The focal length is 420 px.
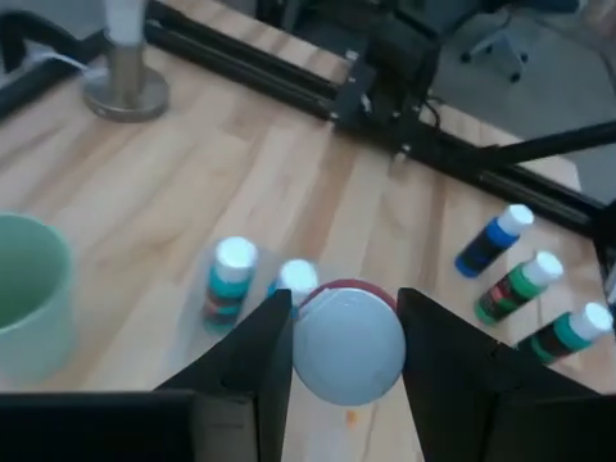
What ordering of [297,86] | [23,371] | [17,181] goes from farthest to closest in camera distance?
[297,86] > [17,181] > [23,371]

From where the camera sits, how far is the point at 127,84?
18.75 inches

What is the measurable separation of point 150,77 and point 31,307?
32.6 cm

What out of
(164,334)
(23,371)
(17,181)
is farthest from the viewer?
(17,181)

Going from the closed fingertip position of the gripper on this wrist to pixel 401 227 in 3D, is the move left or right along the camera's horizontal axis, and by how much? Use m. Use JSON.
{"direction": "right", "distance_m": 0.101}

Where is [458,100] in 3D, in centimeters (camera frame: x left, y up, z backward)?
(-89.5, 77.3, -245.3)

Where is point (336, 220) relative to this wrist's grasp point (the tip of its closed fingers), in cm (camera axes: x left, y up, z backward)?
(-2.2, 3.3, -36.9)

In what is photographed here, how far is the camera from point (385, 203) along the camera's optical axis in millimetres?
518

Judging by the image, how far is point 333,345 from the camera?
0.308 feet

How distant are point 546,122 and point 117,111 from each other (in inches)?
109.99

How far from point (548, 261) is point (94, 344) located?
401 mm

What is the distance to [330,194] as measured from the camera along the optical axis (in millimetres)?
501

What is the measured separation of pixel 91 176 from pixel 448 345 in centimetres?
43.2

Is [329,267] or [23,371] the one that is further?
[329,267]

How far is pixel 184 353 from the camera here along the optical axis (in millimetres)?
339

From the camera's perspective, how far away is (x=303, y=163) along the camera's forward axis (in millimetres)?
522

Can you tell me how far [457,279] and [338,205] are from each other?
161 millimetres

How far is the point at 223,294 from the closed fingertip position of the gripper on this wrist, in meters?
0.206

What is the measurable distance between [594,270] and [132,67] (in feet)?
2.092

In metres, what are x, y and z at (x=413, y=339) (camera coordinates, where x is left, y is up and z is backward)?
(-0.022, -0.023, -0.087)

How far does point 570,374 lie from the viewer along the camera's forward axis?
1.425 feet

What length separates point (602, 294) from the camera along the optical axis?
0.528 m

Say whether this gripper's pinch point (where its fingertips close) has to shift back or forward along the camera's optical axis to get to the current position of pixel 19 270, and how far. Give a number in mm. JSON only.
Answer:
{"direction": "forward", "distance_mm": 165}

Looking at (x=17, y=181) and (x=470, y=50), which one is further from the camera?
(x=470, y=50)

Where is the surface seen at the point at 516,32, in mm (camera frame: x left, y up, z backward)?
(-1701, 1617, -3352)

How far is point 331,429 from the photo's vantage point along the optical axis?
33.3cm

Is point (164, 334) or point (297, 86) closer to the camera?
point (164, 334)
